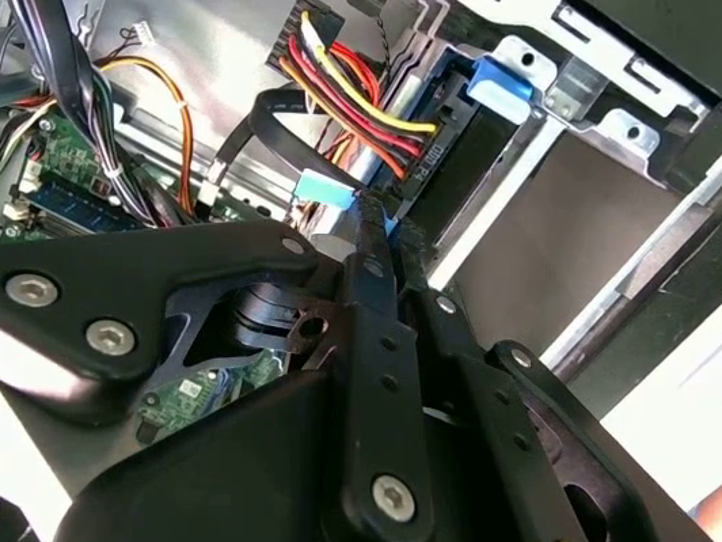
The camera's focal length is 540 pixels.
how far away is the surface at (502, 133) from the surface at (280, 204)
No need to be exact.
Best guess: 7 in.
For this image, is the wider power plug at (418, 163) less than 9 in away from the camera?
Yes
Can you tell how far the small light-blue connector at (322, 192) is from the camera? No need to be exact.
It's about 6 in away.
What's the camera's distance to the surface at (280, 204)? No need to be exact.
I'd estimate 12 in.
